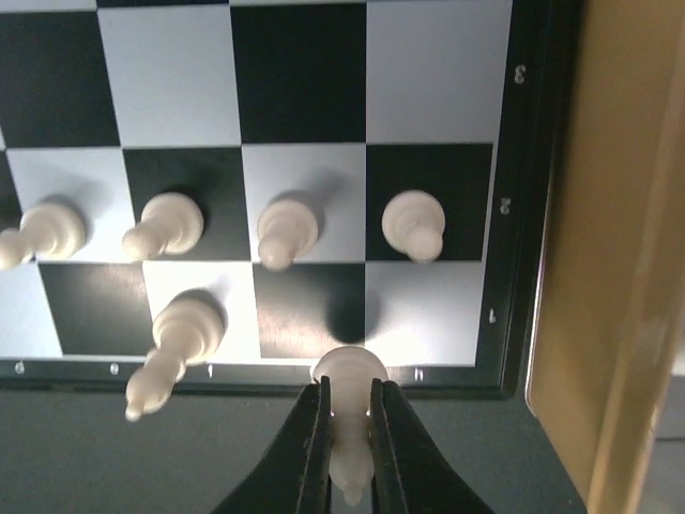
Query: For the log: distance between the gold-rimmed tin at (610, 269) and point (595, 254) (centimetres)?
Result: 0.6cm
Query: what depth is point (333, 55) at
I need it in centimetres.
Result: 9.8cm
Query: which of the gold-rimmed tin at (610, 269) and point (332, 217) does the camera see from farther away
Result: point (332, 217)
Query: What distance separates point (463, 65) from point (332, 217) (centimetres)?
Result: 4.8cm
